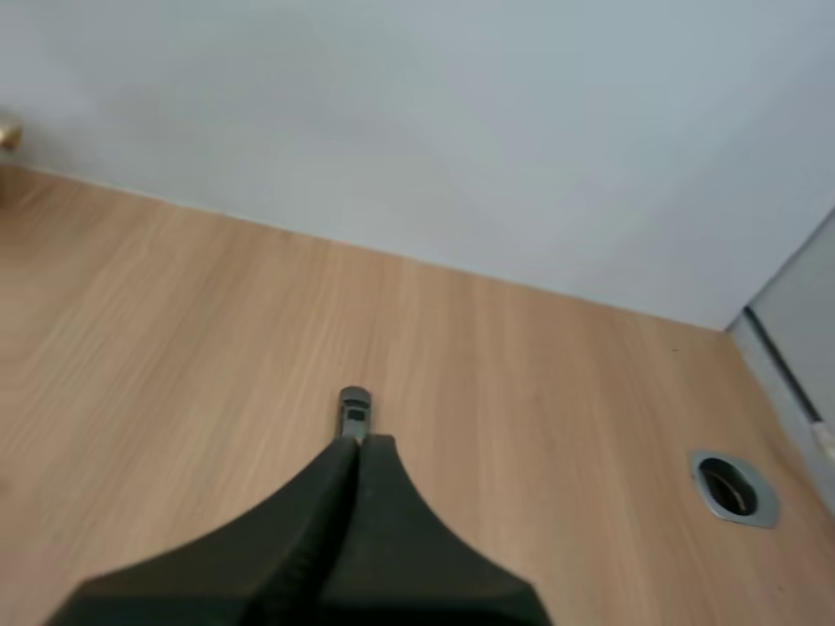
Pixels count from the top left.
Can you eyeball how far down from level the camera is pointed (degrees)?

42°

